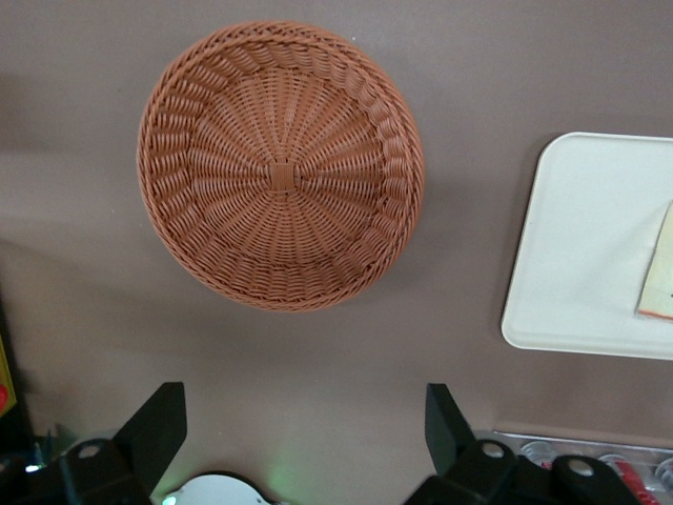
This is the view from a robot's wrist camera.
I'm trying to figure out if the surface at <51, 344> or the tray at pixel <589, 242> is closer to the camera. Which? Answer in a sentence.
Pretty sure it's the tray at pixel <589, 242>.
I'm trying to figure out if the surface at <238, 389> or the surface at <198, 107> is closer to the camera. Which? Answer in a sentence.
Pretty sure it's the surface at <198, 107>.
I'm trying to figure out if the surface at <481, 29> or the surface at <78, 198> is closer to the camera. Which? Answer in a sentence.
Pretty sure it's the surface at <481, 29>.
how far away is the basket at pixel <280, 168> from the camera in this shot
Tell me briefly.
44.7 centimetres or so.
depth from camera for the surface at <153, 53>
Tell me briefly.
Around 42.5 centimetres.
Estimate the camera's range to the surface at <301, 81>. Answer in a sentence.
Its depth is about 41.4 centimetres.
